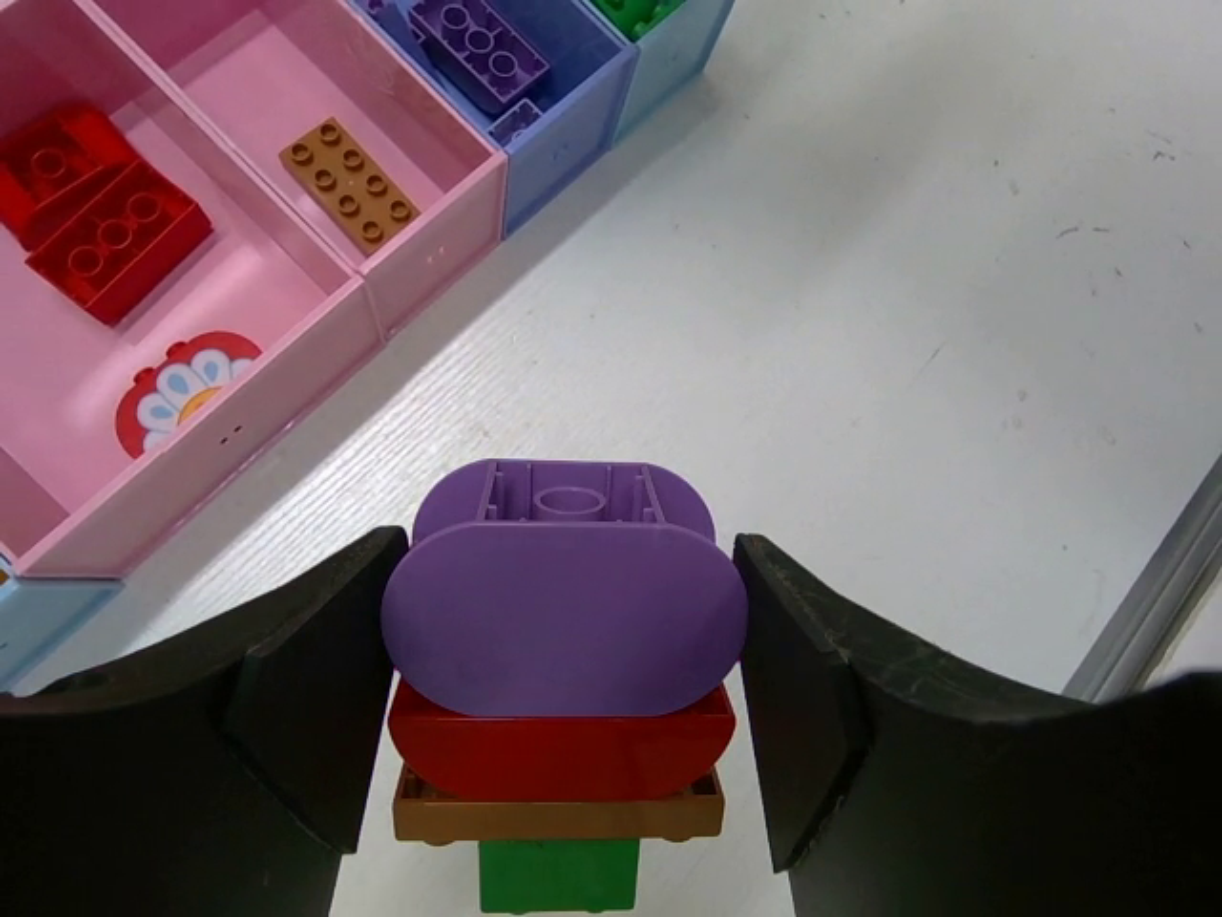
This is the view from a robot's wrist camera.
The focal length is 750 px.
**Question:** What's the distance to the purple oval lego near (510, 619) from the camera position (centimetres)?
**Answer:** 12.6 cm.

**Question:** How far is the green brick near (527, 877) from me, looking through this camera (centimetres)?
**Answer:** 15.1 cm.

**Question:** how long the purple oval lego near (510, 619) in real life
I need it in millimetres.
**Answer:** 61 mm.

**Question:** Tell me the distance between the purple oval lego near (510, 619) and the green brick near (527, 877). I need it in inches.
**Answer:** 2.5 in.

